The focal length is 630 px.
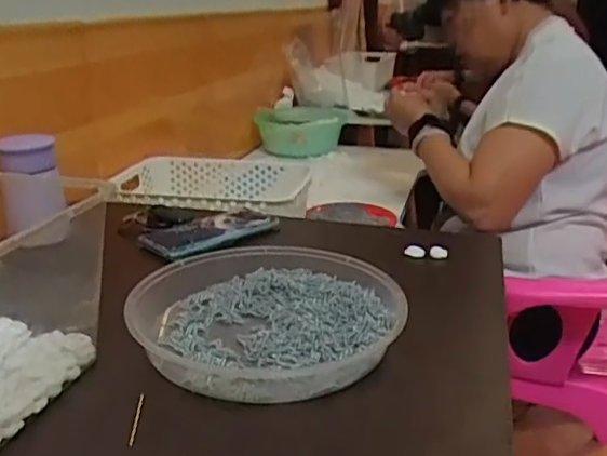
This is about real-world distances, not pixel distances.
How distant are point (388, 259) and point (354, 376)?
27.1 cm

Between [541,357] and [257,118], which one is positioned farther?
[257,118]

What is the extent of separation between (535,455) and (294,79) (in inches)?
46.79

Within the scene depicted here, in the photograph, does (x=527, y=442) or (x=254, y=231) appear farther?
(x=527, y=442)

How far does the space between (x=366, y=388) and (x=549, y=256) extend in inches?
28.48

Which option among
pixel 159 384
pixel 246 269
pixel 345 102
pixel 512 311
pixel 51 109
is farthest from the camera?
pixel 345 102

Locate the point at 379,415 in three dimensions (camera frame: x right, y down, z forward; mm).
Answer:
(55, 135, 455)

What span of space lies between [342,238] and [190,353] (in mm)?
325

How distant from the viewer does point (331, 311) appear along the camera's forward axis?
560 millimetres

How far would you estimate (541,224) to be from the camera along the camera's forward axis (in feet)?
3.454

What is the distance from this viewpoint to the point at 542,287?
935 millimetres

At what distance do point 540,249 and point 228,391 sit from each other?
0.774 meters

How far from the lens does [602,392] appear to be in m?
1.090

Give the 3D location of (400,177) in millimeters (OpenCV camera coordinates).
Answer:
(220, -114, 1435)

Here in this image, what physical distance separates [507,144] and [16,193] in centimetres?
70.7

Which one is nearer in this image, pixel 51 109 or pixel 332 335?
pixel 332 335

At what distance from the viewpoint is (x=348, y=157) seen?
156.3 centimetres

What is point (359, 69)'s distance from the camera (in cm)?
259.8

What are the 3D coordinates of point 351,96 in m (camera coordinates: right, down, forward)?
(0.153, -0.418, 2.010)

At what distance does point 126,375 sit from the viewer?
19.50 inches

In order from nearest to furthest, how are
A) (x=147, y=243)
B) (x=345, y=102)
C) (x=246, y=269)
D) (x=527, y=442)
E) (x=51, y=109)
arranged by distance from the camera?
(x=246, y=269) → (x=147, y=243) → (x=51, y=109) → (x=527, y=442) → (x=345, y=102)

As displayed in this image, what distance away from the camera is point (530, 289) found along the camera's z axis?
954 millimetres

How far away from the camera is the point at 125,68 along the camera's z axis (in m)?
1.451
